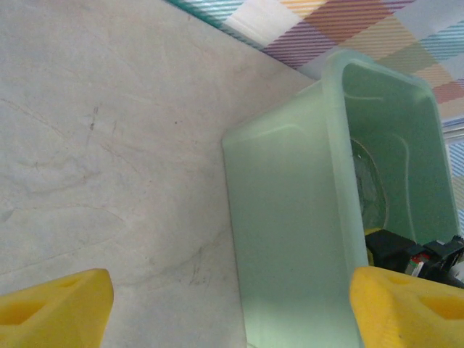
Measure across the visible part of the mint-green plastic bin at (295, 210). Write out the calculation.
Real size: about 28.6 cm
Edges: (231, 213), (450, 186)
Apparent size = sqrt((450 - 231)^2 + (213 - 186)^2) = 221 px
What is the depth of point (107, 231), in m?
0.289
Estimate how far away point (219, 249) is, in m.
0.367
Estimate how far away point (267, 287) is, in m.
0.322
